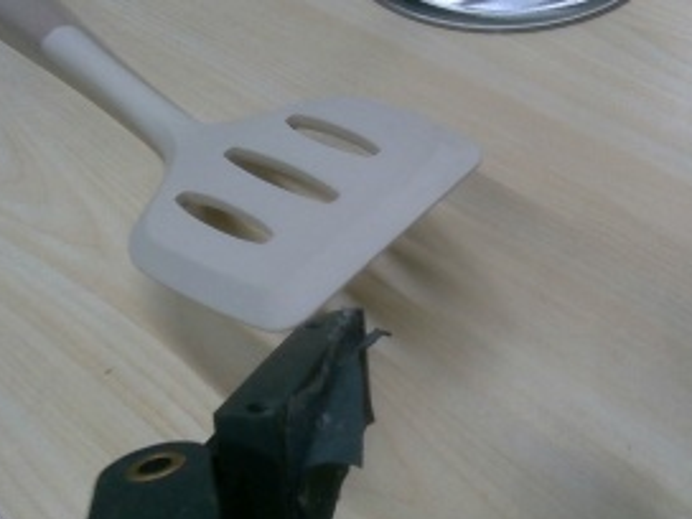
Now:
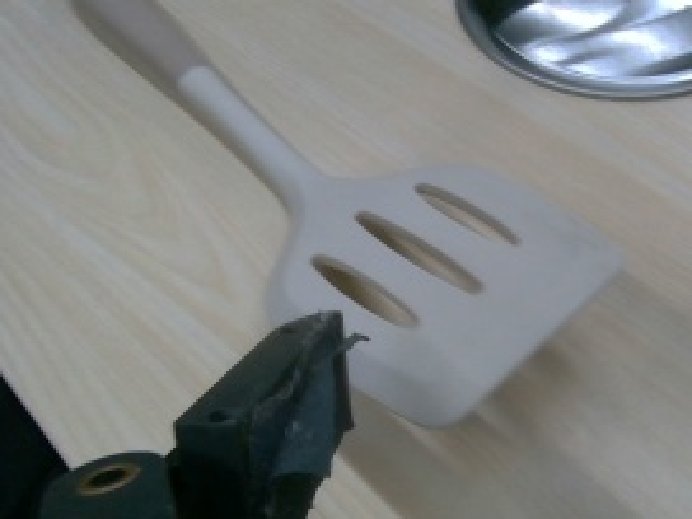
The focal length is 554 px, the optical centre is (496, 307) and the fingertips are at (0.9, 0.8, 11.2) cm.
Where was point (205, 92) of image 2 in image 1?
[78, 56]
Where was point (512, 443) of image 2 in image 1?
[402, 368]
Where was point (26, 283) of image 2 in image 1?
out of view
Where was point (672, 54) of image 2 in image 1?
out of view
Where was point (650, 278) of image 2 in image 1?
[540, 197]
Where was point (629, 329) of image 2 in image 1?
[519, 246]
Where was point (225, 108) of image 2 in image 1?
[98, 68]
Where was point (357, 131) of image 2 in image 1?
[239, 81]
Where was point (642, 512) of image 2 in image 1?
[536, 420]
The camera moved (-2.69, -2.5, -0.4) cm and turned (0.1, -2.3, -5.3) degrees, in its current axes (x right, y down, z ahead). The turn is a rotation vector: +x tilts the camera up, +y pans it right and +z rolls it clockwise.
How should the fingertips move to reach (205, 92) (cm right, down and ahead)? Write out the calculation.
In image 1: (78, 56)
Lens distortion: small
With the camera's turn undone = (78, 56) rotated by (-0.1, 2.3, 5.3) degrees = (136, 29)
Parallax in x = 136 - 205 = -69 px
Pixels from centre = 136 - 496 = -360 px
Depth = (focal length * move right - pixels from centre * move ahead) / parallax = (554 * (-2.69) - (-360) * (-0.4)) / (-69) = (-1490.26 - 144) / (-69) = -1634.26 / (-69) = 23.7 cm
Right of the camera = (x - centre x) * depth / focal length = (205 - 496) * 23.7 / 554 = -12.4 cm
Down from the camera = (y - centre y) * depth / focal length = (92 - 307) * 23.7 / 554 = -9.2 cm
From the fingertips = (right, down, depth) - fingertips = (-12.4, -9.2, 23.7) - (0.9, 0.8, 11.2) = (-13.3, -10.0, 12.5) cm
Between the fingers? no
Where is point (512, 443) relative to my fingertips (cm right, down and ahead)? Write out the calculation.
In image 1: (402, 368)
Lens distortion: small
With the camera's turn undone = (402, 368) rotated by (-0.1, 2.3, 5.3) degrees = (419, 361)
Parallax in x = 419 - 512 = -93 px
Pixels from centre = 419 - 496 = -77 px
Depth = (focal length * move right - pixels from centre * move ahead) / parallax = (554 * (-2.69) - (-77) * (-0.4)) / (-93) = (-1490.26 - 30.8) / (-93) = -1521.06 / (-93) = 16.4 cm
Right of the camera = (x - centre x) * depth / focal length = (512 - 496) * 16.4 / 554 = 0.5 cm
Down from the camera = (y - centre y) * depth / focal length = (443 - 307) * 16.4 / 554 = 4.0 cm
From the fingertips = (right, down, depth) - fingertips = (0.5, 4.0, 16.4) - (0.9, 0.8, 11.2) = (-0.4, 3.2, 5.2) cm
Between the fingers? no
